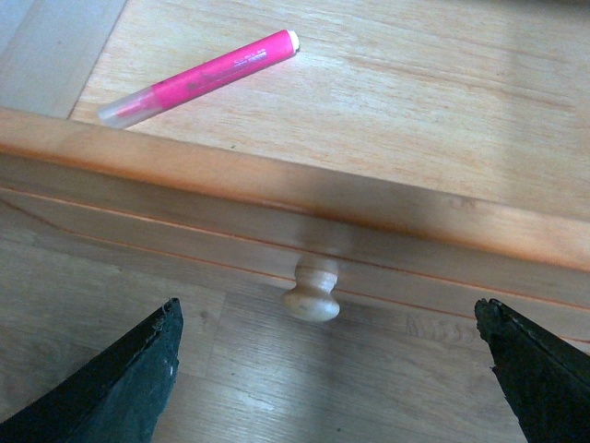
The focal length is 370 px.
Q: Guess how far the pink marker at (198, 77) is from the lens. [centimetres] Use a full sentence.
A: Relative to the camera, the pink marker at (198, 77) sits at a depth of 22.0 centimeters.
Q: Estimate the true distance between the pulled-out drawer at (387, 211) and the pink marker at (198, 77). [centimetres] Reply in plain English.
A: Straight-line distance, the pulled-out drawer at (387, 211) to the pink marker at (198, 77): 17.7 centimeters.
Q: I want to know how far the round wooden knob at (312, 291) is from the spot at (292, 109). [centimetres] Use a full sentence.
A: The 3D distance between the round wooden knob at (312, 291) and the spot at (292, 109) comes to 12.3 centimeters.
